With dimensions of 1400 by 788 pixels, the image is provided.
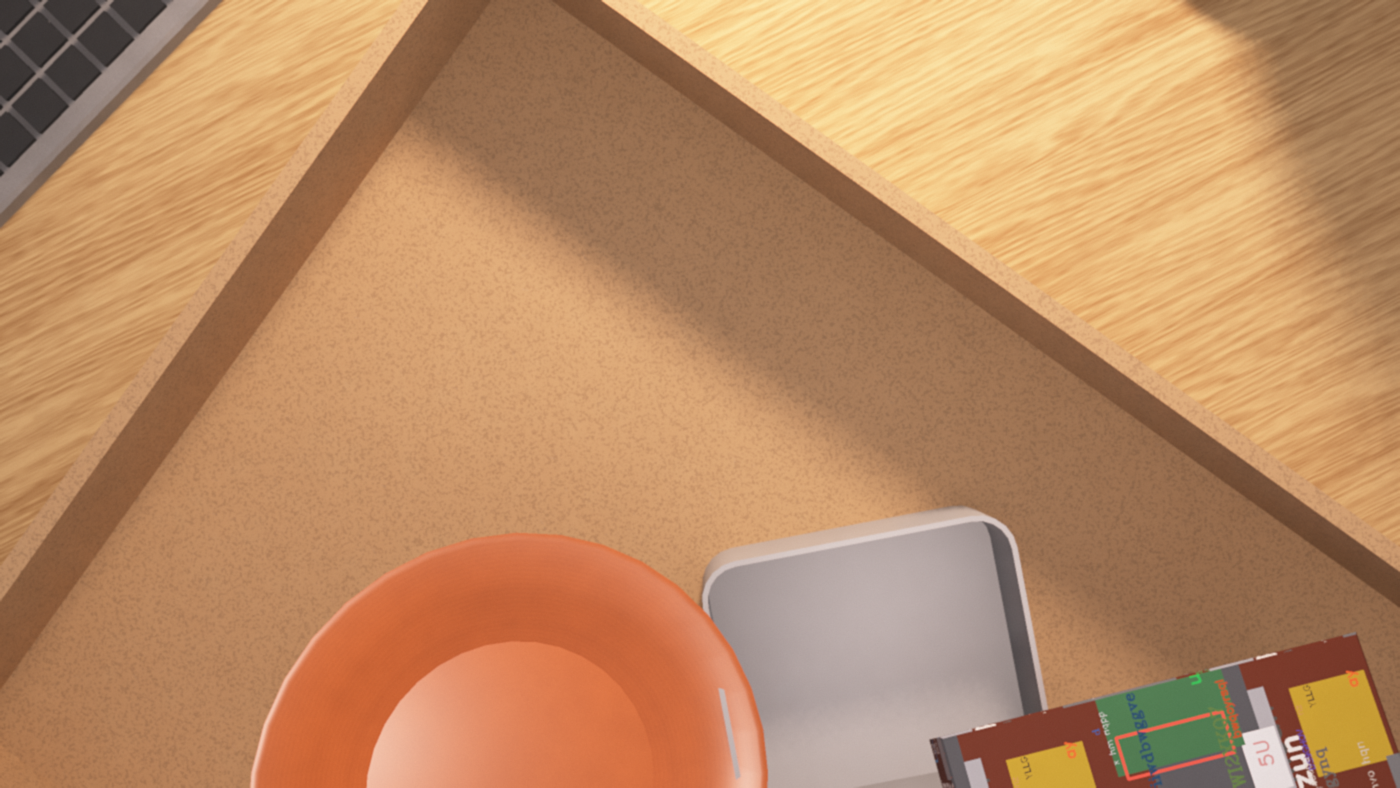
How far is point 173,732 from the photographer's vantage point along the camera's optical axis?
0.619m

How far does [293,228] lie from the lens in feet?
1.887

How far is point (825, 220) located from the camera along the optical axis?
61.8 centimetres

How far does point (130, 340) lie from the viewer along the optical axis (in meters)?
0.621

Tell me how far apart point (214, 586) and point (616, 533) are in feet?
0.553

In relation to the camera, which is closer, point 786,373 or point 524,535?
point 524,535

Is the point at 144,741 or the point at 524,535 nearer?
the point at 524,535

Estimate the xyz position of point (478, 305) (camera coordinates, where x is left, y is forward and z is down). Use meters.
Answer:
(0.092, 0.618, -0.037)

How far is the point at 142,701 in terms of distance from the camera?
0.619 metres

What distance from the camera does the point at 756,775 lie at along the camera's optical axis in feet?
1.879

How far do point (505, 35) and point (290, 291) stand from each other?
139 mm

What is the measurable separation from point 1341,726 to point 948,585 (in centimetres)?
15.6

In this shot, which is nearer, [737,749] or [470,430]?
[737,749]

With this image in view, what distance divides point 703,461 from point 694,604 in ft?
0.238

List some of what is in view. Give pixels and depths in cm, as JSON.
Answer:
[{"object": "tray", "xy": [876, 644], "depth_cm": 61.6}]

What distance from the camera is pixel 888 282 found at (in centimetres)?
61.8

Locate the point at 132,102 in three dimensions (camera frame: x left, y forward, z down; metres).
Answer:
(0.237, 0.620, -0.122)

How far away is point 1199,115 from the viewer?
0.620m
